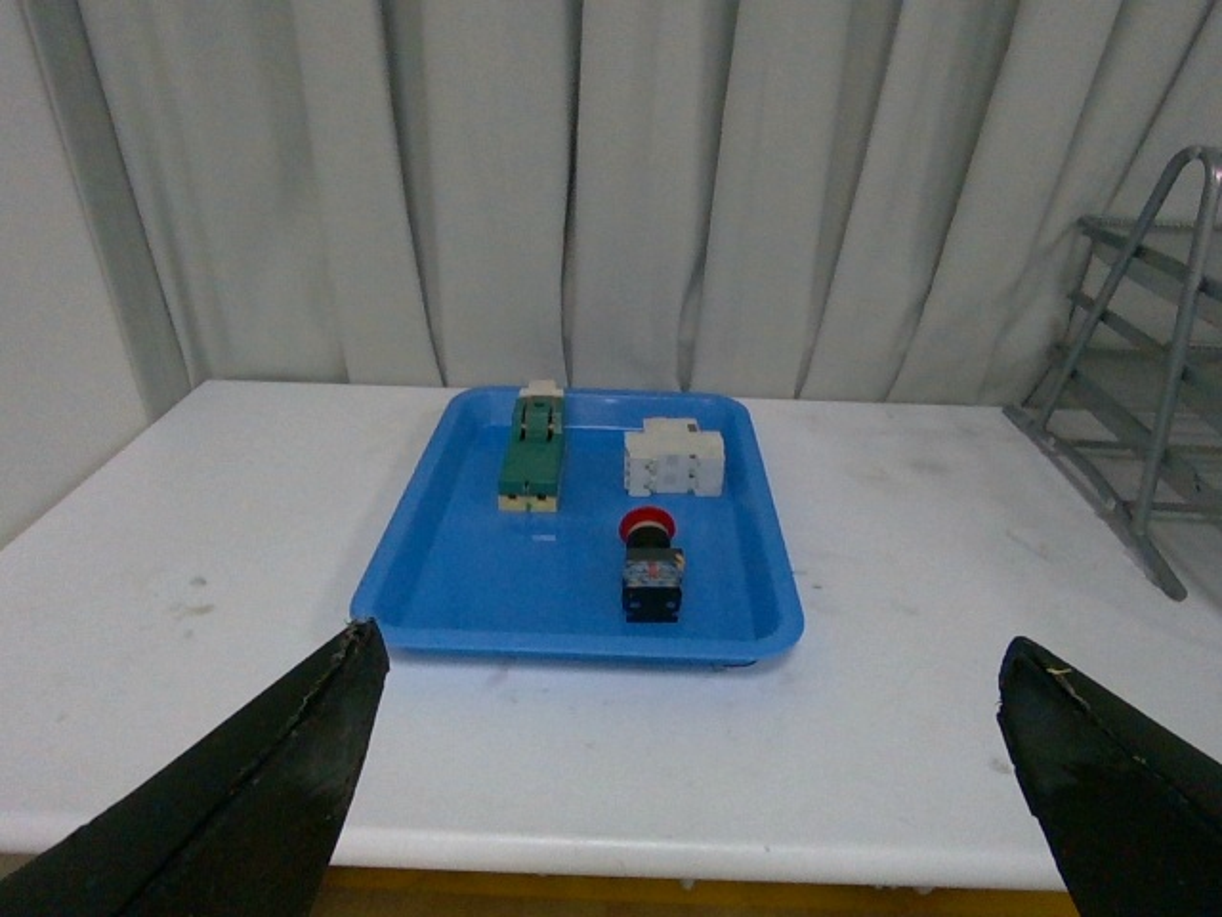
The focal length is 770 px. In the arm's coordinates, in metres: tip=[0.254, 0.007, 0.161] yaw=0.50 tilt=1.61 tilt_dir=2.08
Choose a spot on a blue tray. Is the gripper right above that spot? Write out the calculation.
Blue tray: pixel (457, 572)
Where the gripper would land: below the image
Offset right in the image ≈ -0.107 m
Offset up in the image ≈ 0.346 m
Image right, in the arm's axes = (cos(yaw), sin(yaw)) = (cos(0.50), sin(0.50)) = (0.878, 0.479)
Image up, in the arm's axes = (-sin(yaw), cos(yaw)) = (-0.479, 0.878)
Move = offset right × image right + offset up × image up = -0.107 × (0.878, 0.479) + 0.346 × (-0.479, 0.878) = (-0.260, 0.253) m
New position = tip + move = (0.254, 0.007) + (-0.260, 0.253) = (-0.006, 0.260) m
Distance to move = √((-0.260)² + 0.253²) = 0.363 m
Lined up (within 0.02 m)? 0.363 ≥ 0.02, so no
